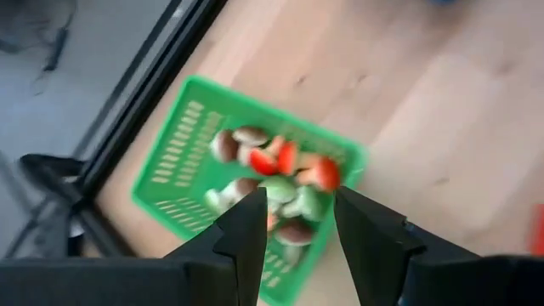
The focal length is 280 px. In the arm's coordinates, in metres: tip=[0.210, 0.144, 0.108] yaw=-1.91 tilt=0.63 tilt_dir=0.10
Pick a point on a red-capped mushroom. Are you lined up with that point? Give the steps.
Red-capped mushroom: pixel (321, 175)
Where the gripper would land if it went straight down: (332, 209)
Offset right in the picture ~ -0.005 m
Offset up in the picture ~ 0.025 m
Picture right, in the arm's axes = (cos(yaw), sin(yaw)) = (cos(-1.91), sin(-1.91)) = (-0.333, -0.943)
Picture up, in the arm's axes = (-sin(yaw), cos(yaw)) = (0.943, -0.333)
Move = offset right * picture right + offset up * picture up = -0.005 * (-0.333, -0.943) + 0.025 * (0.943, -0.333) = (0.025, -0.004) m
Goal = tip + move = (0.210, 0.144) + (0.025, -0.004) = (0.235, 0.140) m
Distance to move = sqrt(0.025**2 + (-0.004)**2) = 0.025 m
Lined up (within 0.02 m)? 0.025 >= 0.02, so no
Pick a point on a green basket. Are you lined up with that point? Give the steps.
Green basket: pixel (182, 172)
Where the gripper would land if it went straight down: (332, 209)
Offset right in the picture ~ -0.131 m
Offset up in the picture ~ 0.033 m
Picture right, in the arm's axes = (cos(yaw), sin(yaw)) = (cos(-1.91), sin(-1.91)) = (-0.333, -0.943)
Picture up, in the arm's axes = (-sin(yaw), cos(yaw)) = (0.943, -0.333)
Move = offset right * picture right + offset up * picture up = -0.131 * (-0.333, -0.943) + 0.033 * (0.943, -0.333) = (0.075, 0.113) m
Goal = tip + move = (0.210, 0.144) + (0.075, 0.113) = (0.285, 0.257) m
Distance to move = sqrt(0.075**2 + 0.113**2) = 0.136 m
Lined up (within 0.02 m)? 0.136 >= 0.02, so no
